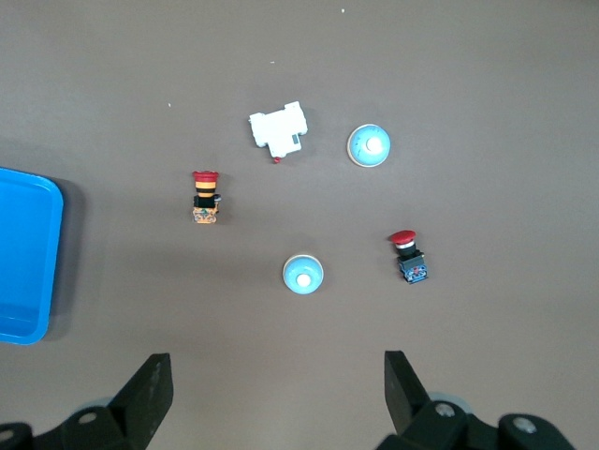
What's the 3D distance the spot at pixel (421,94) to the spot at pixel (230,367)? Looks like 532 millimetres.
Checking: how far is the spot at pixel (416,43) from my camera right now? 539 millimetres, roughly.
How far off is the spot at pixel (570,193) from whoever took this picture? Maybe 576 millimetres.
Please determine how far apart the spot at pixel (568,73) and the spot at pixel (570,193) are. Best guess: 185 millimetres.
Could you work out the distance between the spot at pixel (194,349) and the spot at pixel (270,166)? I'd say 323 millimetres.
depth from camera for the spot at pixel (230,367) Roughly 601 millimetres.
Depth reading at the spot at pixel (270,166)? It's about 559 millimetres away.
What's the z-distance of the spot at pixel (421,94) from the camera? The depth is 550 millimetres.
